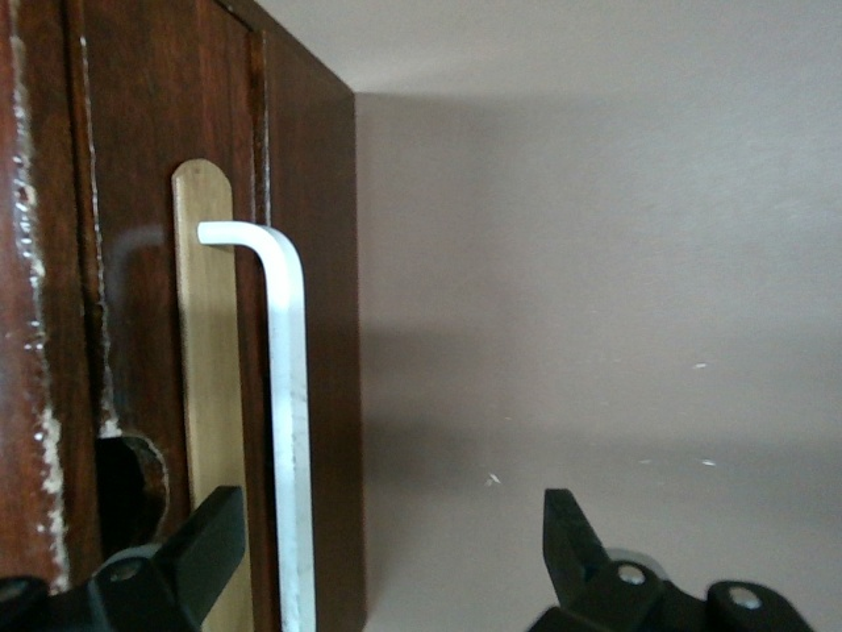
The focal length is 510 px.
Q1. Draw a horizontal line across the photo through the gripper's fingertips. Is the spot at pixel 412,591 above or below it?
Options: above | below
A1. below

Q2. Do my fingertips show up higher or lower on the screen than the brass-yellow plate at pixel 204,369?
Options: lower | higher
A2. lower

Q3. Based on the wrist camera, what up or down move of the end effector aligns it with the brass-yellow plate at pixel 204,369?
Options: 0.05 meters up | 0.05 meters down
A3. 0.05 meters up

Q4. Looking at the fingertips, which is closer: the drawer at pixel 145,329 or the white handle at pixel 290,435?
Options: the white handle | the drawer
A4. the white handle

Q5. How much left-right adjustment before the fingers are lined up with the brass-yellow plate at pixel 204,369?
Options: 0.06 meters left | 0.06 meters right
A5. 0.06 meters left

